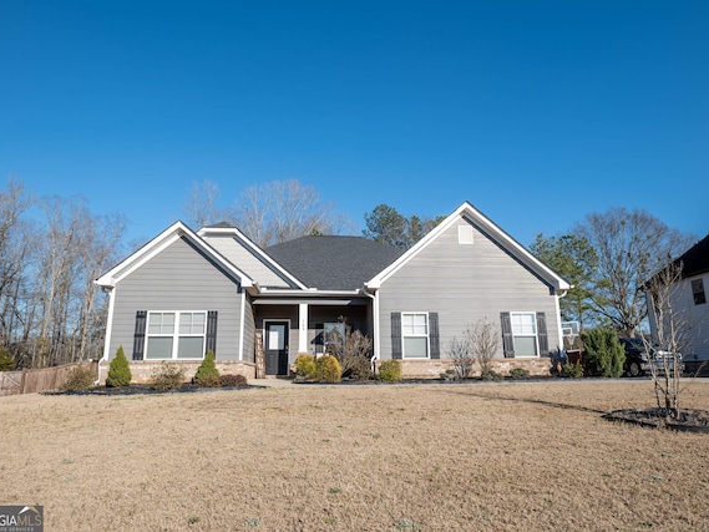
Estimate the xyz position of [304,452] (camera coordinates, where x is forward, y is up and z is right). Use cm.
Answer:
(562, -227, -60)

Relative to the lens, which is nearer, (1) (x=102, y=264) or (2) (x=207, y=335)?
(2) (x=207, y=335)

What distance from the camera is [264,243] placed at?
3450 cm

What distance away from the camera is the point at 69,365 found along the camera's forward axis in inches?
602

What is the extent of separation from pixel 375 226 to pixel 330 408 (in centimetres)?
3316

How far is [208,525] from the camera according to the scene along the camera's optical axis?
3.61 meters

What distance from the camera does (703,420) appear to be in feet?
21.3

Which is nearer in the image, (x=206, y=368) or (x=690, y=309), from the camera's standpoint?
(x=206, y=368)

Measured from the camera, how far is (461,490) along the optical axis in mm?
4245

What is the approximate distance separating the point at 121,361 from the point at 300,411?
24.0 ft

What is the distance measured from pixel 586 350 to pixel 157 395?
13.1 m

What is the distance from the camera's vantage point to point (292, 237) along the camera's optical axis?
35.3 meters

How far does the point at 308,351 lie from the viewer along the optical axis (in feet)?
58.1

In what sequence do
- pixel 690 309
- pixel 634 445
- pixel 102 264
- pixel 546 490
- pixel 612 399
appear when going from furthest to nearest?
pixel 102 264 → pixel 690 309 → pixel 612 399 → pixel 634 445 → pixel 546 490

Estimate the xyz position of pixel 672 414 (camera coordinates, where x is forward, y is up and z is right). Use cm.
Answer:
(678, -220, 471)

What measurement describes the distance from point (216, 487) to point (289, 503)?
0.88 metres

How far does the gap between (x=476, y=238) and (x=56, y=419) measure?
13.8 meters

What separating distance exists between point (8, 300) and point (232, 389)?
26888mm

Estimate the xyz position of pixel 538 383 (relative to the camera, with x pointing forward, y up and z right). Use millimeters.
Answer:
(12700, -3238, 5100)

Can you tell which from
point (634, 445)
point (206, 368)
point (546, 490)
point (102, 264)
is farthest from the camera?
point (102, 264)

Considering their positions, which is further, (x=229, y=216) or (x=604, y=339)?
(x=229, y=216)

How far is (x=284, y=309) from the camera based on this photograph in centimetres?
1805

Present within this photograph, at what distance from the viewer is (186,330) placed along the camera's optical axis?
1482 cm
